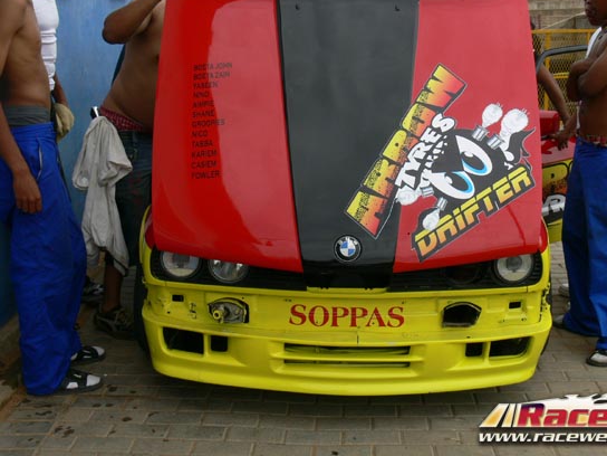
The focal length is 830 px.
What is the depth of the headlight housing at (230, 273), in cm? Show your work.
Edge pixels: (207, 266), (247, 272)
Actual size ≈ 14.9 cm
Size in the image = √((247 − 207)² + (272 − 266)²) = 40 px
Distance from the camera = focal length × actual size / size in the image = 830 × 14.9 / 40 = 309.2 cm
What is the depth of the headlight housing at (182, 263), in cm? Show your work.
Edge pixels: (160, 260), (198, 267)
Actual size ≈ 14.5 cm
Size in the image = √((198 − 160)² + (267 − 260)²) = 39 px
Distance from the camera = focal length × actual size / size in the image = 830 × 14.5 / 39 = 308.6 cm
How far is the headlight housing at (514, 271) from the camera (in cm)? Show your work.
Edge pixels: (494, 268), (533, 268)
Actual size ≈ 14.6 cm
Size in the image = 533 − 494 = 39 px
Distance from the camera = focal length × actual size / size in the image = 830 × 14.6 / 39 = 310.7 cm
